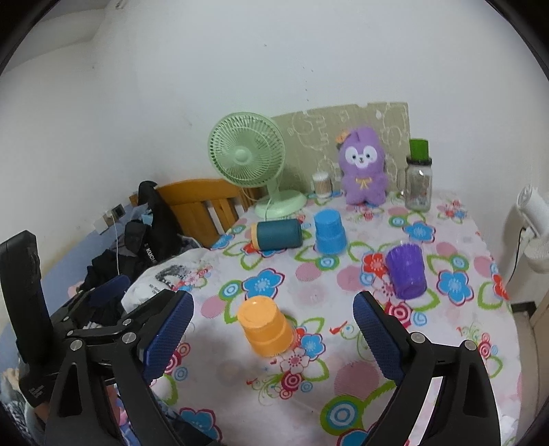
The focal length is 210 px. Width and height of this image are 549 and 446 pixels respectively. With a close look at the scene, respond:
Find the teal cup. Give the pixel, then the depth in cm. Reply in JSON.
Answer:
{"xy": [276, 234], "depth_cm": 47.4}

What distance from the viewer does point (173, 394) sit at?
23.7 centimetres

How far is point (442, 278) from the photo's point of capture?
0.284 metres

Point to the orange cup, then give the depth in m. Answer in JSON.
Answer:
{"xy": [266, 328], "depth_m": 0.242}

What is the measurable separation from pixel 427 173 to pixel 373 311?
497 mm

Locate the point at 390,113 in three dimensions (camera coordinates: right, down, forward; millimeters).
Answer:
(344, -355, 472)

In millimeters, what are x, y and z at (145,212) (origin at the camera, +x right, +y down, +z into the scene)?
(-708, -122, 1017)

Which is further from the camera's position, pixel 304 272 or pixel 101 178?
pixel 101 178

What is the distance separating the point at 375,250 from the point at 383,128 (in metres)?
0.384

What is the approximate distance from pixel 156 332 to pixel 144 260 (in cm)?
104.7

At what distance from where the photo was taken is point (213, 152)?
21.38 inches

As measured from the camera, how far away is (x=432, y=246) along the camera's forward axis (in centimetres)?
35.4

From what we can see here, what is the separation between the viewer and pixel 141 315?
0.118 metres

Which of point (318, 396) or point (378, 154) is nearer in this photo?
point (318, 396)

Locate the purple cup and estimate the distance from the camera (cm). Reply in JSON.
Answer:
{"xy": [407, 271], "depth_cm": 27.2}

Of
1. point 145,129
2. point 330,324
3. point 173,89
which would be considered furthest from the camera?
point 145,129

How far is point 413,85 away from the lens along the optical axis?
38.6 cm

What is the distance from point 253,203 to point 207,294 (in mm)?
464

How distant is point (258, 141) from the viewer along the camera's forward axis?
1.601 ft

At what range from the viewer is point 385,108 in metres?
0.471
